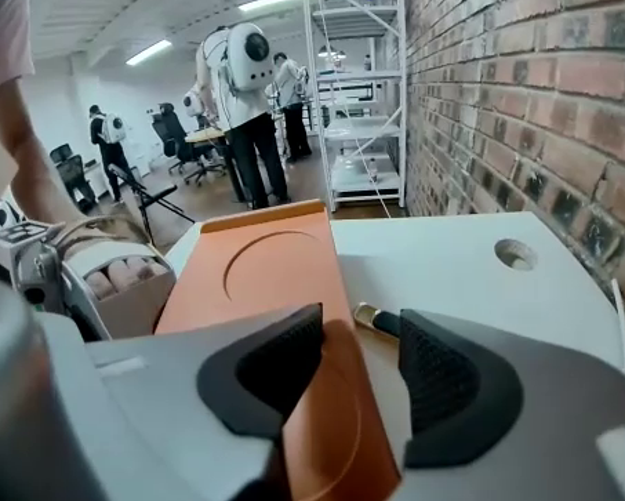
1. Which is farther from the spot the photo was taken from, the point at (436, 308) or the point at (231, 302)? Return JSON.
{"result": "point at (436, 308)"}
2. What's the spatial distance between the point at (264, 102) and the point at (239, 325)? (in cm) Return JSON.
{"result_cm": 161.1}
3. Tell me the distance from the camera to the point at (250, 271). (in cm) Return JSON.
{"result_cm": 16.9}
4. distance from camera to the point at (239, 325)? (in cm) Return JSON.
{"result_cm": 9.3}
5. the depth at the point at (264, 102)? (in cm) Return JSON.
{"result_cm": 126.6}
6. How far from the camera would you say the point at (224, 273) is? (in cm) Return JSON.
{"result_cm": 17.3}
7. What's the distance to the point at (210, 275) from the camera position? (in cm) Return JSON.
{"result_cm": 17.5}
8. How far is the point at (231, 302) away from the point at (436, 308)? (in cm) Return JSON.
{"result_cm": 18.3}
